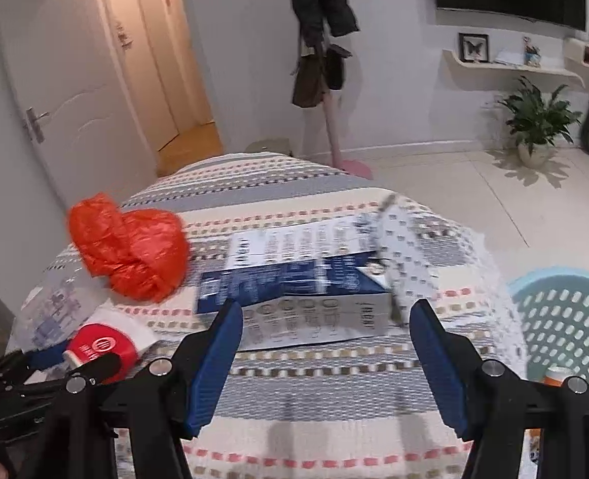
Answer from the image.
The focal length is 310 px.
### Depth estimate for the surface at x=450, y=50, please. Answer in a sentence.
From the lens, the surface at x=450, y=50 is about 132 centimeters away.

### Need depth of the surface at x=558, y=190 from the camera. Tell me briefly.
The surface at x=558, y=190 is at a depth of 125 centimeters.

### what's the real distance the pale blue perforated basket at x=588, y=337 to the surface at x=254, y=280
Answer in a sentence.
The pale blue perforated basket at x=588, y=337 and the surface at x=254, y=280 sit about 44 centimeters from each other.

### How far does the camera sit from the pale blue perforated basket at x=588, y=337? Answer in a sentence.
The depth of the pale blue perforated basket at x=588, y=337 is 27 centimeters.

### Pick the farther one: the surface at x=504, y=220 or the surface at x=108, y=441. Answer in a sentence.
Between the surface at x=504, y=220 and the surface at x=108, y=441, the greater distance from the camera belongs to the surface at x=504, y=220.

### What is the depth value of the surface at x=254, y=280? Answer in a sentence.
From the viewpoint of this photo, the surface at x=254, y=280 is 20 centimeters away.

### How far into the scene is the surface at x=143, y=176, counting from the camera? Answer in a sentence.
Relative to the camera, the surface at x=143, y=176 sits at a depth of 218 centimeters.

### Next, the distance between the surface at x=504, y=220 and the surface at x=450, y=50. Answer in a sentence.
Taking depth into account, the surface at x=504, y=220 and the surface at x=450, y=50 are 97 centimeters apart.

